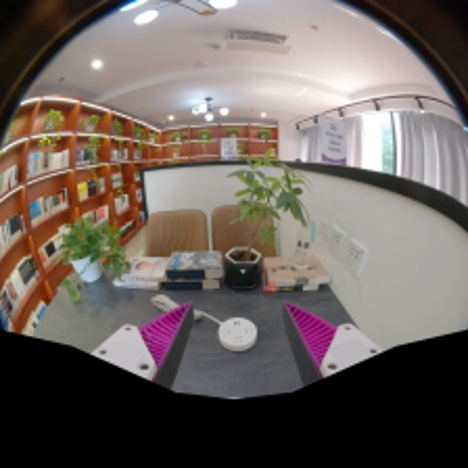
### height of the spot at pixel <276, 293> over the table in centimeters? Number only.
0.0

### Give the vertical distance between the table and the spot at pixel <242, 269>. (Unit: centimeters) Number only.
9.5

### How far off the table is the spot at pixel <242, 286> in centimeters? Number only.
2.4

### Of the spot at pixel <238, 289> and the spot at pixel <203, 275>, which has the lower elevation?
spot at pixel <238, 289>

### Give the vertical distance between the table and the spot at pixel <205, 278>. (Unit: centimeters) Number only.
4.5

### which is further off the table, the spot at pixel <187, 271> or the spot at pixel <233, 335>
spot at pixel <187, 271>

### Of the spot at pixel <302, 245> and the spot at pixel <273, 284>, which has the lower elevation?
spot at pixel <273, 284>

